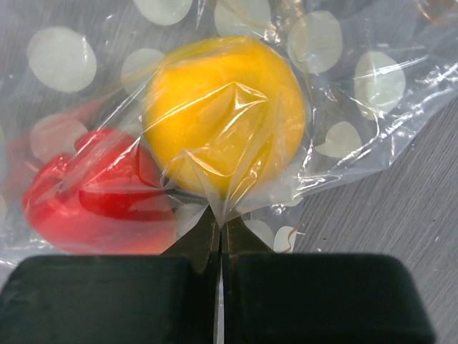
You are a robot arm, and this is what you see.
Should someone behind the camera, looking the same way, grab the glossy red pepper at pixel (96, 201) with their left or right hand if they want to reach across their body?
A: left B: right
B
Suppose the camera faces due south. Is the glossy red pepper at pixel (96, 201) on the east or west side of the yellow-green fruit at pixel (225, 115)?
A: west B: east
B
If you read the image row by row starting at the top edge, which of the glossy red pepper at pixel (96, 201) or the yellow-green fruit at pixel (225, 115) comes up first?
A: the yellow-green fruit B: the glossy red pepper
A
